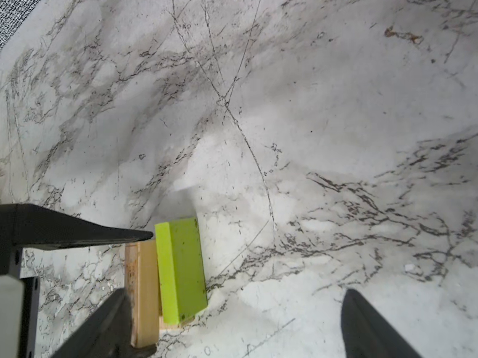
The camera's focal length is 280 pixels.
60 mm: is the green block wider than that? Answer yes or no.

no

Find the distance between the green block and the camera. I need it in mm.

approximately 190 mm

